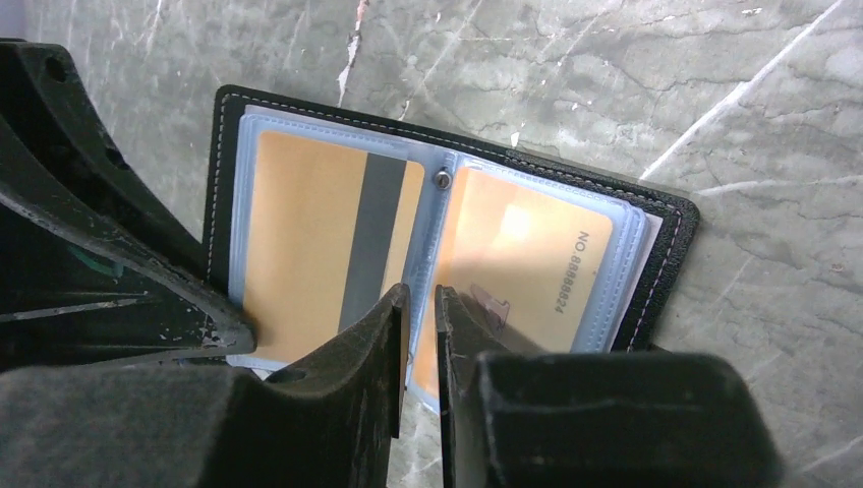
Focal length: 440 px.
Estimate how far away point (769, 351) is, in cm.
10.7
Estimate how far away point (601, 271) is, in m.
0.119
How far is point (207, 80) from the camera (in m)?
0.251
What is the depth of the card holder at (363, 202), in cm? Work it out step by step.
Physical span: about 14.7 cm
Opposite edges: (205, 218), (657, 317)
Apparent span = sqrt((657 - 205)^2 + (317 - 218)^2) = 463 px
Depth = focal length * physical span / apparent span = 440 * 14.7 / 463 = 14.0 cm
